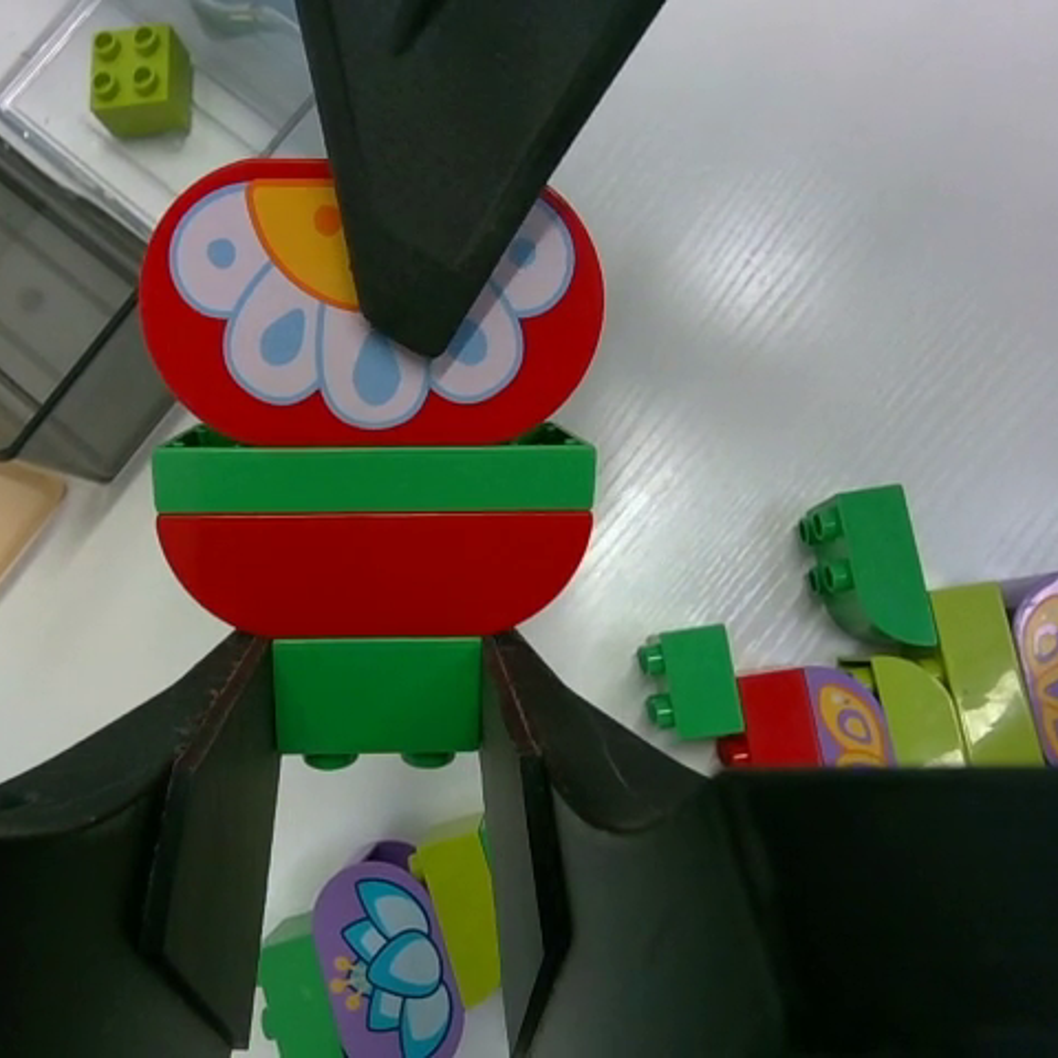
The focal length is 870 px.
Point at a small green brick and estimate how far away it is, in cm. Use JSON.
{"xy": [699, 706], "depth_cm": 25.0}
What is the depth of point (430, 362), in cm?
11.8
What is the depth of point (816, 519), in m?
0.26
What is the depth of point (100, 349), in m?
0.26
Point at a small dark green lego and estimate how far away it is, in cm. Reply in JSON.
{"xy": [865, 574], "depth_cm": 24.9}
